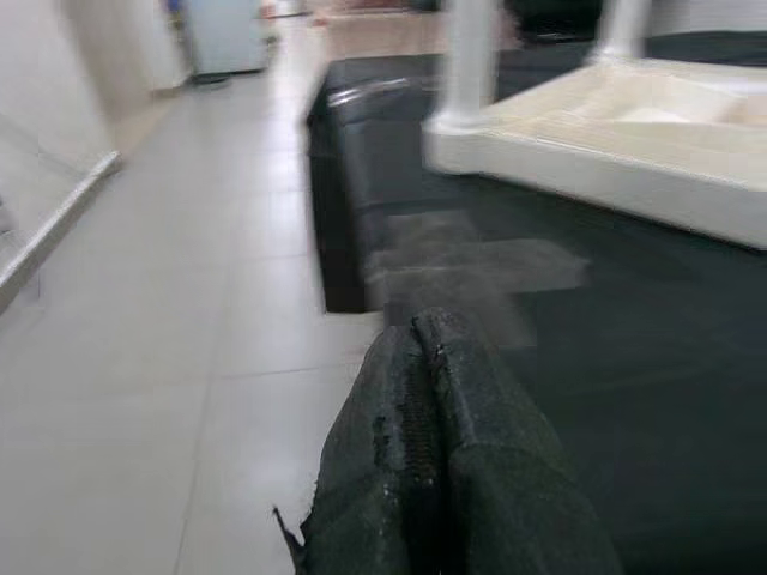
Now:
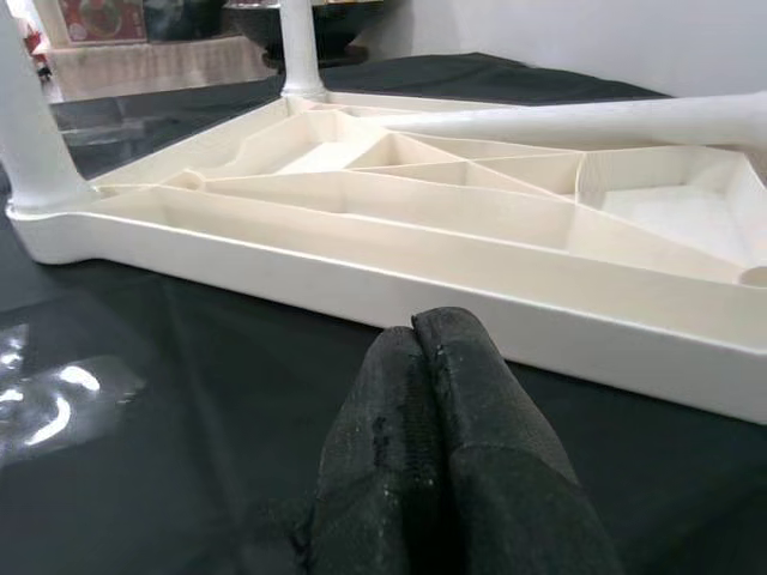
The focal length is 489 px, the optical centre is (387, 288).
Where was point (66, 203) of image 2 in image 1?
[474, 120]
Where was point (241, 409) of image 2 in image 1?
[692, 297]
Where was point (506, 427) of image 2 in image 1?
on the gripper
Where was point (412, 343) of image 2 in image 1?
on the gripper
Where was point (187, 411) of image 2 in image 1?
[642, 290]
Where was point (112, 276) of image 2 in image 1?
[509, 185]
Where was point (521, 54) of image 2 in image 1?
out of view
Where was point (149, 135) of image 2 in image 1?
hidden
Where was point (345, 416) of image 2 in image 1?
on the gripper
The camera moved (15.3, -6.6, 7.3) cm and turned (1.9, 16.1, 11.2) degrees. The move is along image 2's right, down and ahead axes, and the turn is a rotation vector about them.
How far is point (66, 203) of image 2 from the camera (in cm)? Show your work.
Match in image 1: (474, 120)
Lens distortion: small
Corrected for the turn = (474, 120) rotated by (-1.9, -16.1, -11.2) degrees = (304, 138)
Shift in x = 304 - 66 = 238 px
Pixels from centre = 304 - 387 = -83 px
Depth = (focal length * move right - pixels from centre * move ahead) / shift = (489 * 15.3 - (-83) * 7.3) / 238 = (7481.7 - (-605.9)) / 238 = 8087.6 / 238 = 34.0 cm
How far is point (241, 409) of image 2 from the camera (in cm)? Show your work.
Match in image 1: (692, 297)
Lens distortion: small
Corrected for the turn = (692, 297) rotated by (-1.9, -16.1, -11.2) degrees = (524, 271)
Shift in x = 524 - 241 = 283 px
Pixels from centre = 524 - 387 = 137 px
Depth = (focal length * move right - pixels from centre * move ahead) / shift = (489 * 15.3 - 137 * 7.3) / 283 = (7481.7 - 1000.1) / 283 = 6481.6 / 283 = 22.9 cm
